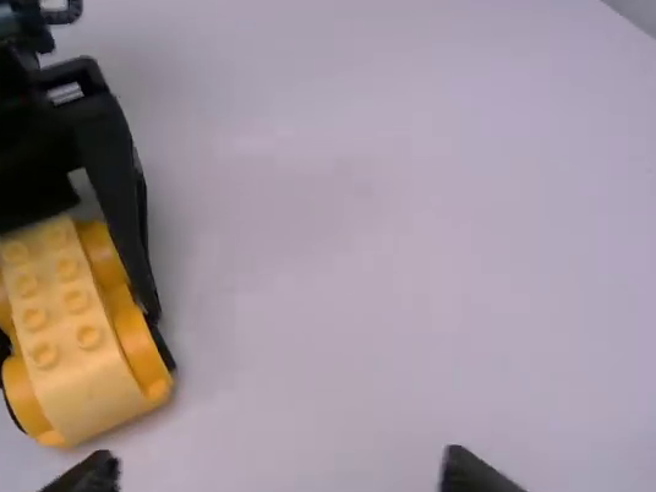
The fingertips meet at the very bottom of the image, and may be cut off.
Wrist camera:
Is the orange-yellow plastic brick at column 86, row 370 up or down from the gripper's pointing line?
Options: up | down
down
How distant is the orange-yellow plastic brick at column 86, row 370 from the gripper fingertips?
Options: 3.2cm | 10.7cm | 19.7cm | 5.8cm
10.7cm
